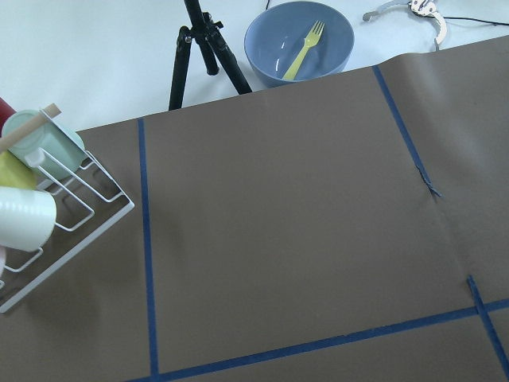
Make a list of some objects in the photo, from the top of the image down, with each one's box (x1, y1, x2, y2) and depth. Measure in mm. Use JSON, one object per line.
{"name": "black tripod", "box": [169, 0, 251, 110], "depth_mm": 568}
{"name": "blue bowl", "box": [244, 2, 354, 87], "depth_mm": 718}
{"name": "yellow fork", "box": [282, 21, 324, 80], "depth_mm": 720}
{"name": "red object", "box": [0, 98, 16, 134], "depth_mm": 609}
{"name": "light green cup", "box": [2, 110, 86, 180], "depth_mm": 464}
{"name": "white dish rack", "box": [0, 148, 134, 313], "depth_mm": 551}
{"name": "yellow cup", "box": [0, 151, 37, 189], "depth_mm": 434}
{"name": "white cup", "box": [0, 186, 56, 251], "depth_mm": 420}

